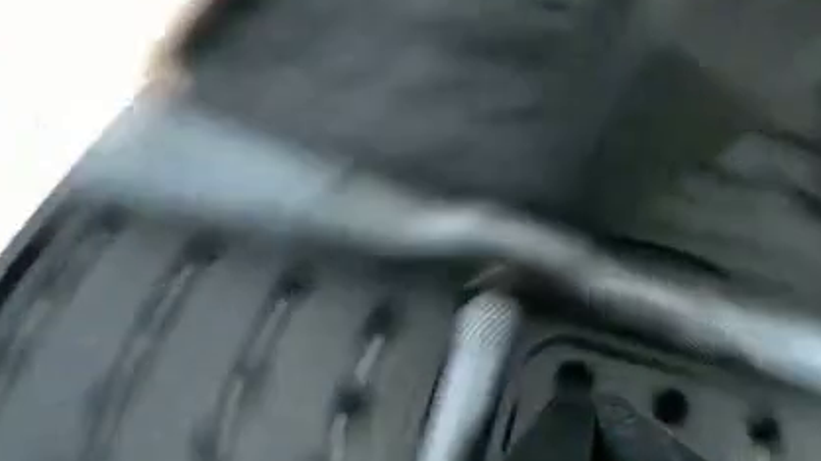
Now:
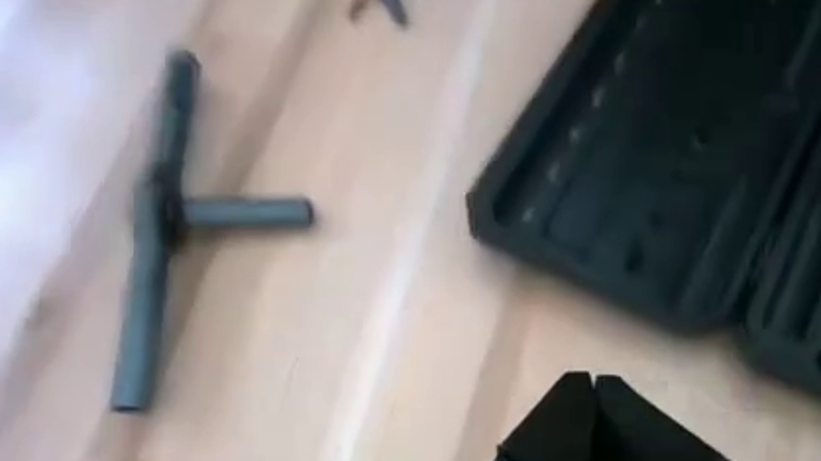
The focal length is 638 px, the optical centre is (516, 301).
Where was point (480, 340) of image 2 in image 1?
out of view
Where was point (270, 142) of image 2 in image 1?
out of view
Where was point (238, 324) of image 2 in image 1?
out of view
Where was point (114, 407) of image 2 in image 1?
out of view
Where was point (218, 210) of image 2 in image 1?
out of view
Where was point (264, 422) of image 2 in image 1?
out of view
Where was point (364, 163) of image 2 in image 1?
out of view
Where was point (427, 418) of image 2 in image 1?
out of view
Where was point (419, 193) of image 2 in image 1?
out of view
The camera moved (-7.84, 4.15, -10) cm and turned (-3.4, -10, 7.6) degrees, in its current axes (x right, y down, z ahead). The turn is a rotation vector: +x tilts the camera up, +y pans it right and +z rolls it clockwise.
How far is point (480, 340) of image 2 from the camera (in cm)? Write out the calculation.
Match in image 1: out of view, so can't triangulate
Depth ≈ 21.2 cm
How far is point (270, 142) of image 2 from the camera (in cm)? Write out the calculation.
Match in image 1: out of view, so can't triangulate
Depth ≈ 25.5 cm
